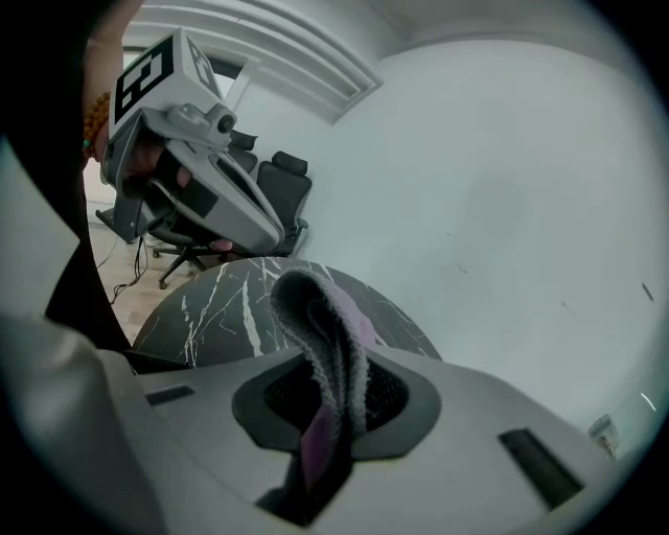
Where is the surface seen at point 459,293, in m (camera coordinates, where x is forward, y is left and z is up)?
(0.491, -0.447, -0.100)

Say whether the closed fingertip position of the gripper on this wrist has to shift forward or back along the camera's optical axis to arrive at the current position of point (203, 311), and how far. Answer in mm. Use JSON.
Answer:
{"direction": "forward", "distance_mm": 144}

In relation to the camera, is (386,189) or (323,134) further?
(323,134)

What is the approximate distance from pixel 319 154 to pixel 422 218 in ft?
4.440

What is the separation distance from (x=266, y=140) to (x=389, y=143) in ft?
3.651

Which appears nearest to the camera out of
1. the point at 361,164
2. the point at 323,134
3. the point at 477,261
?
the point at 477,261

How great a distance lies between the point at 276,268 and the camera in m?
0.483

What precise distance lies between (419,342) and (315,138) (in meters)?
1.831

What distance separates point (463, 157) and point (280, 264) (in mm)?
862

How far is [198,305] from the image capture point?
0.253 metres

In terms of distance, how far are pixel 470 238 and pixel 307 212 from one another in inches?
50.41

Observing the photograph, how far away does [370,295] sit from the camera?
0.617m

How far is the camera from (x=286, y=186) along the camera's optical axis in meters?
1.340

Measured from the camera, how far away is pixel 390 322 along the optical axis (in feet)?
1.703

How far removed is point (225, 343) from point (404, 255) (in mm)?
699

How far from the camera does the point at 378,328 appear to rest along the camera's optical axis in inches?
18.34

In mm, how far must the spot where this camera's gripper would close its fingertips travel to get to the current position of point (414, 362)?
60

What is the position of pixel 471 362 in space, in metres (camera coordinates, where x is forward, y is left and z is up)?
(0.404, -0.474, -0.340)

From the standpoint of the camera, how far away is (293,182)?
53.12 inches

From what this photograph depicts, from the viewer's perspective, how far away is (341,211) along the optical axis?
1.063 meters

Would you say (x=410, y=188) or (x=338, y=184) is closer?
(x=410, y=188)

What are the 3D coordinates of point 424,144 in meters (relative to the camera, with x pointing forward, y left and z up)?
(0.624, -0.443, 0.616)

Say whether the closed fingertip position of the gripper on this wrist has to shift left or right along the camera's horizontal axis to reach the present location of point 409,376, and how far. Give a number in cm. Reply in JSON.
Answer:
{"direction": "right", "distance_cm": 3.8}

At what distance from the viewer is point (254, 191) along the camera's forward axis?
12.3 centimetres

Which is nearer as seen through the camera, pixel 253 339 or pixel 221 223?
pixel 221 223

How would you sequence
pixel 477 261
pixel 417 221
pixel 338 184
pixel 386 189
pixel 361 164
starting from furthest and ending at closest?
pixel 338 184, pixel 361 164, pixel 386 189, pixel 417 221, pixel 477 261

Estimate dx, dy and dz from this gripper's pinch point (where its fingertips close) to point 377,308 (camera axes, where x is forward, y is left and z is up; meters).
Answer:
(0.450, -0.155, -0.104)
